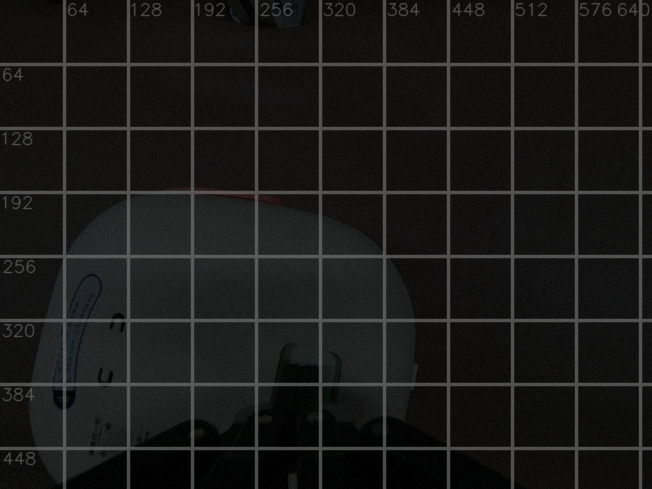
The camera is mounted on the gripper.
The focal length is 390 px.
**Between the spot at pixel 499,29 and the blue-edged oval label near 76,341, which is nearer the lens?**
the blue-edged oval label near 76,341

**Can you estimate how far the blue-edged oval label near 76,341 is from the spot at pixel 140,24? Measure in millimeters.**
398 millimetres

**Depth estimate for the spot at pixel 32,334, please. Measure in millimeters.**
408 millimetres

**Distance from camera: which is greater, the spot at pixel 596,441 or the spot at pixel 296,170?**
the spot at pixel 296,170

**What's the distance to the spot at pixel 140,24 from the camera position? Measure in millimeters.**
433 millimetres

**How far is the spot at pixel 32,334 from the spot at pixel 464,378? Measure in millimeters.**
430 millimetres

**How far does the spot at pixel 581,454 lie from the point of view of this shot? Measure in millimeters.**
285 millimetres

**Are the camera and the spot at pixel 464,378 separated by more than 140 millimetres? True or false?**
true

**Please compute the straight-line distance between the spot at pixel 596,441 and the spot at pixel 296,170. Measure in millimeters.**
322 millimetres

